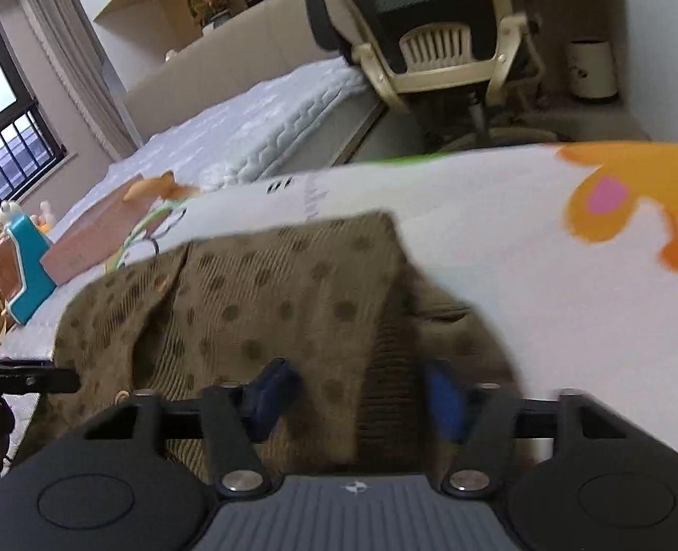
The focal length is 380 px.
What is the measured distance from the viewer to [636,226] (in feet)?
0.562

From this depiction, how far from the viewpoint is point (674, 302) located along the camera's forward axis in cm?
13.3

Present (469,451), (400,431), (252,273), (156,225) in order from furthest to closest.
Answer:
(156,225) > (252,273) > (400,431) > (469,451)

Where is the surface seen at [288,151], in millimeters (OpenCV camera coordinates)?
(-100, -242, 719)

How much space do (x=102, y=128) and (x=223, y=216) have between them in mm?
2655

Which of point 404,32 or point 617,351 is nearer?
point 617,351

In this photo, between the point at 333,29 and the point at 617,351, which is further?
the point at 333,29

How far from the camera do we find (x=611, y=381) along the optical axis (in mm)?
128

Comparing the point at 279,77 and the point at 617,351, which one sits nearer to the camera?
the point at 617,351

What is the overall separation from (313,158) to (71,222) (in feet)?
3.173

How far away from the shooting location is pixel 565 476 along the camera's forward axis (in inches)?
2.01

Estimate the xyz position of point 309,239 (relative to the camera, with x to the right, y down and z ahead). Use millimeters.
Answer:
(-14, -17, 179)

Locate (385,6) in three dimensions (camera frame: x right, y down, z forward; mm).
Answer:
(115, -716, 830)

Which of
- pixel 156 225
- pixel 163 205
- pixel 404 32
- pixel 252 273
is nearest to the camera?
pixel 252 273

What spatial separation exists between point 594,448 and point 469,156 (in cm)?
26.7

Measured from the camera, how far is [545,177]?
22.8cm

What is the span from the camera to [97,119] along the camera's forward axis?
2201 millimetres

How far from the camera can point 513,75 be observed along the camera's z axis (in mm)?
783

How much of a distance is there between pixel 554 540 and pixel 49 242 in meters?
0.877

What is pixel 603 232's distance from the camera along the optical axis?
0.180m

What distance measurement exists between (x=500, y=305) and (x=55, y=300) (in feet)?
2.289

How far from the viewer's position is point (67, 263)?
1.863ft

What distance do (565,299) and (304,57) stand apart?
1415 mm
